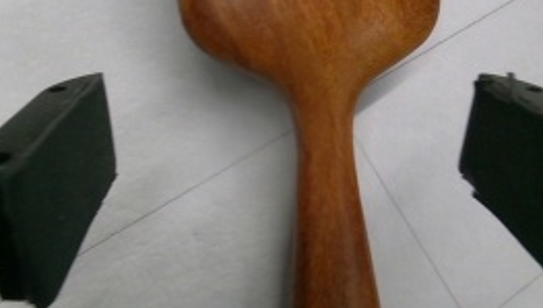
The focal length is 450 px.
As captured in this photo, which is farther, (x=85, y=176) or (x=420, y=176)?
(x=420, y=176)

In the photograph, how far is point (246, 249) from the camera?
15.0 centimetres

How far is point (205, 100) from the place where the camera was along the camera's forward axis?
0.505 ft

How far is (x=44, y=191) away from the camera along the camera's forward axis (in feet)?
0.234

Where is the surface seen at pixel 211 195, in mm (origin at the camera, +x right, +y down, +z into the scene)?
(-20, 14, 150)

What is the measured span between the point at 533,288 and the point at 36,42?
19.6cm

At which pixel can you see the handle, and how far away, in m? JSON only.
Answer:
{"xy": [335, 236], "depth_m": 0.118}

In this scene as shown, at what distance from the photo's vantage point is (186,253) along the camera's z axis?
146 mm

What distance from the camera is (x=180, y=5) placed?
127mm

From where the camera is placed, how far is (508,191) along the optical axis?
9.0 centimetres

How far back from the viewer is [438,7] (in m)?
0.132

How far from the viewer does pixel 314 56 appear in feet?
0.420

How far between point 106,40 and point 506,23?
153mm

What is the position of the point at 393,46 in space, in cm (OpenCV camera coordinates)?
(3.5, -3.1, 12.8)

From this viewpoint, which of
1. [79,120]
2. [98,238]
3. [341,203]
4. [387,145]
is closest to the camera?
[79,120]

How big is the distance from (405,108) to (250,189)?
0.065 m

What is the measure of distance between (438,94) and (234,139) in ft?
0.260

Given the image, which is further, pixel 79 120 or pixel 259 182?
pixel 259 182
